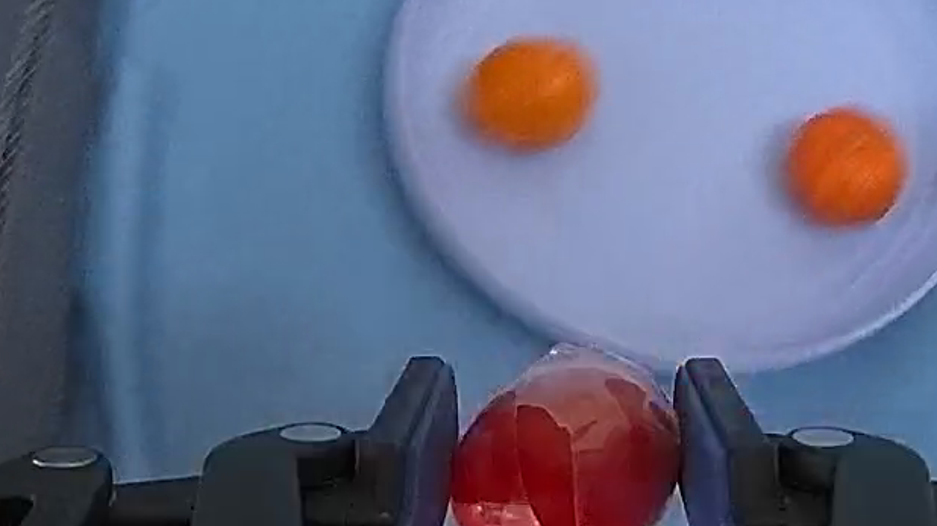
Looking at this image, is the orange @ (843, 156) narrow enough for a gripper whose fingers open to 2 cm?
no
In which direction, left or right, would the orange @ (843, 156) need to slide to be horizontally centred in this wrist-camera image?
left
